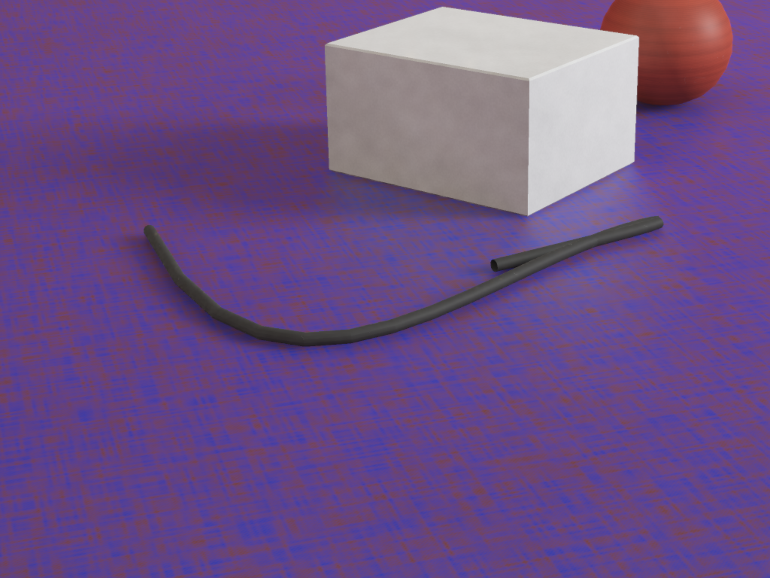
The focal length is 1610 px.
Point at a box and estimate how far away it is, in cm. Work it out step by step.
Pixel: (482, 107)
Edge pixels: (326, 88), (635, 133)
Size in the image = sqrt((635 - 326)**2 + (133 - 88)**2) = 312 px
Actual size ~ 12.9 cm
Depth = focal length * actual size / size in the image = 1610 * 12.9 / 312 = 66.6 cm
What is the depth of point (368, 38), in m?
0.660
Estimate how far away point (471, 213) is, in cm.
62.4
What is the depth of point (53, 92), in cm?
79.8
